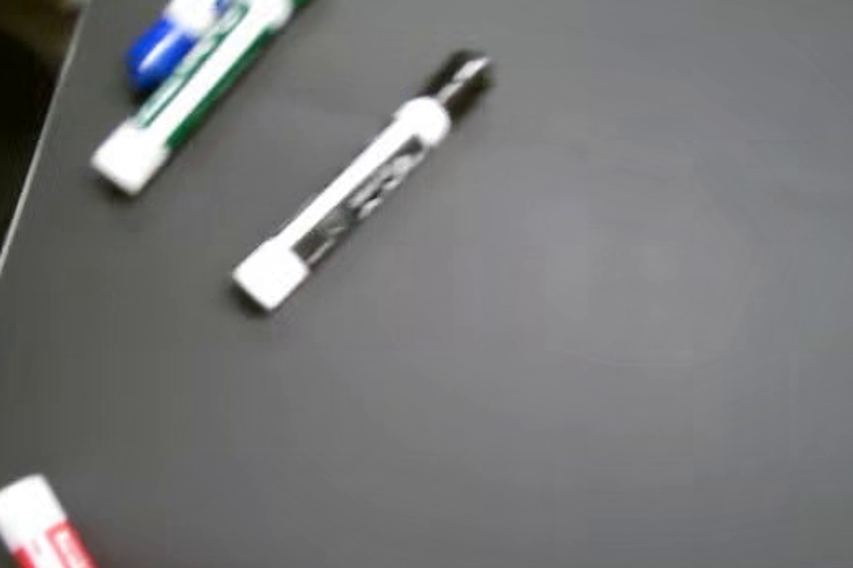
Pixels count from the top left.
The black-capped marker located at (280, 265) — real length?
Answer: around 4.5 inches
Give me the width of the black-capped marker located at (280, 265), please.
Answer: 0.7 inches
